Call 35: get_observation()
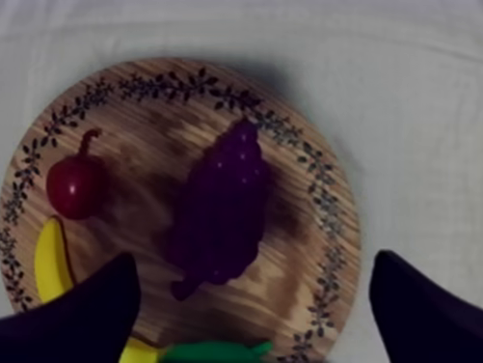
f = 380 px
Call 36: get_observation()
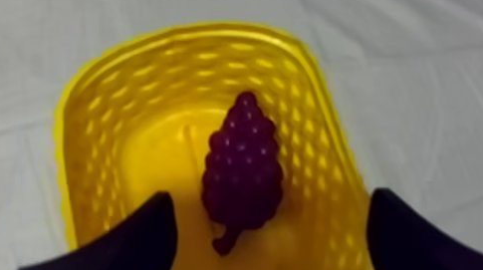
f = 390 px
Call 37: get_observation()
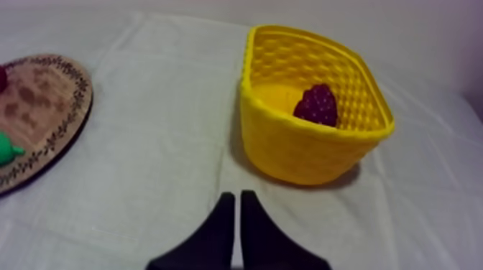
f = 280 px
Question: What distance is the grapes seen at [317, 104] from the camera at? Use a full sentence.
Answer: From the viewpoint of this photo, the grapes seen at [317, 104] are 37.5 cm away.

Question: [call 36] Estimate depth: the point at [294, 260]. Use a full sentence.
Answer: From the lens, the point at [294, 260] is about 30.2 cm away.

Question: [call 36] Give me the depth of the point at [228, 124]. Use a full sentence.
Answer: Along the camera's viewing axis, the point at [228, 124] is 30.1 cm out.

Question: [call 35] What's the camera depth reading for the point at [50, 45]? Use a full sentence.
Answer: Looking through the camera, the point at [50, 45] is about 27.6 cm away.

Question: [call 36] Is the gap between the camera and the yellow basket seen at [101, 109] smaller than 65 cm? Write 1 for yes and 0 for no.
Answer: 1

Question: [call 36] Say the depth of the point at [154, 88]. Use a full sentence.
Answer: The camera sees the point at [154, 88] at a depth of 30.3 cm.

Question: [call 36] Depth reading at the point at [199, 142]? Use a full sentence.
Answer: From the look of it, the point at [199, 142] is 33.7 cm from the camera.

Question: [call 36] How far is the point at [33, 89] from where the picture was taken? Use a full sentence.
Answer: The point at [33, 89] is at a depth of 34.8 cm.

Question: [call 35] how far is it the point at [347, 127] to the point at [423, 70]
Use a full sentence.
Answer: The segment joining the point at [347, 127] and the point at [423, 70] has a length of 8.9 cm.

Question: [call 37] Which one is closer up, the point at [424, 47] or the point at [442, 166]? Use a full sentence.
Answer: Of the point at [424, 47] and the point at [442, 166], the camera is closer to the point at [442, 166].

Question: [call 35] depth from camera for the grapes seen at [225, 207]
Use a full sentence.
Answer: The z-distance from the camera to the grapes seen at [225, 207] is 24.1 cm.

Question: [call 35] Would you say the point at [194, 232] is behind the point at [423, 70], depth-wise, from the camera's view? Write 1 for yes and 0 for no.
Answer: 0

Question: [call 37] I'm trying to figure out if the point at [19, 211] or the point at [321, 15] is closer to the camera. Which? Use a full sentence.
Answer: Depth-wise, of the point at [19, 211] and the point at [321, 15], the nearer is the point at [19, 211].

